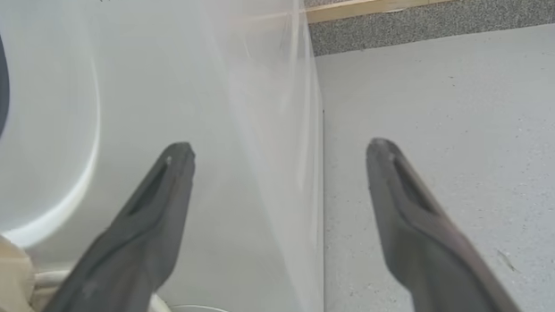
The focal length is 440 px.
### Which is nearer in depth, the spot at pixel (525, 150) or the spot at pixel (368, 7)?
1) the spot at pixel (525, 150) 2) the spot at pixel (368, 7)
1

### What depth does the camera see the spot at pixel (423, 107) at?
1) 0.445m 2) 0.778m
2

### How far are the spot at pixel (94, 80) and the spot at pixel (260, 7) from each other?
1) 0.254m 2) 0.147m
2

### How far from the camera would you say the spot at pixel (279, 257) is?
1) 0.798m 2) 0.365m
2

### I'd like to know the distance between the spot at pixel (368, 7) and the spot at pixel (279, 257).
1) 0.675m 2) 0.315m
1

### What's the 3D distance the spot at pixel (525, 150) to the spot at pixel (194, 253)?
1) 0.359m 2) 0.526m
2

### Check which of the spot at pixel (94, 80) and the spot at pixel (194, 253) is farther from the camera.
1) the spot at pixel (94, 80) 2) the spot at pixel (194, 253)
2

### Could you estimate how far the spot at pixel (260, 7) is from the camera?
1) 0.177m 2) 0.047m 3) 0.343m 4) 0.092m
3

